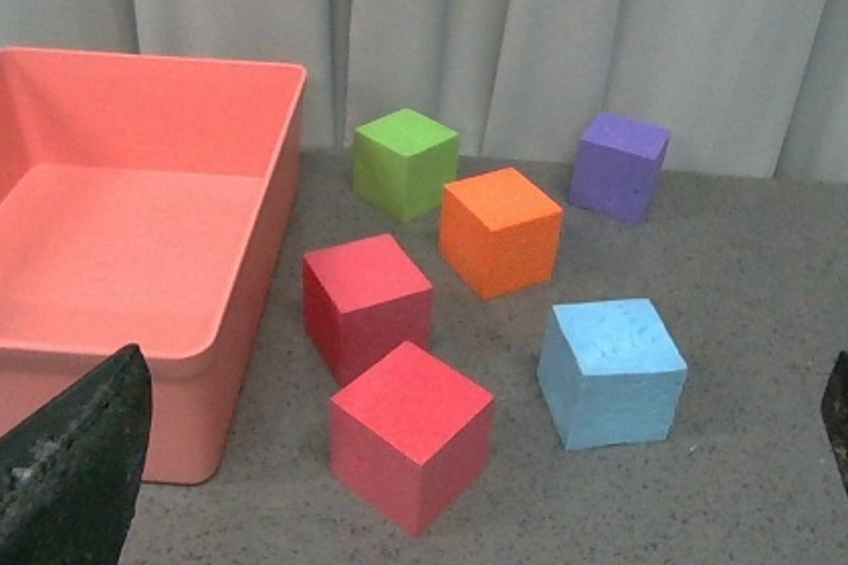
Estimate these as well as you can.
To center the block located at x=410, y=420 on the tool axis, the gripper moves one centimetre to the left and twenty-one centimetres down.
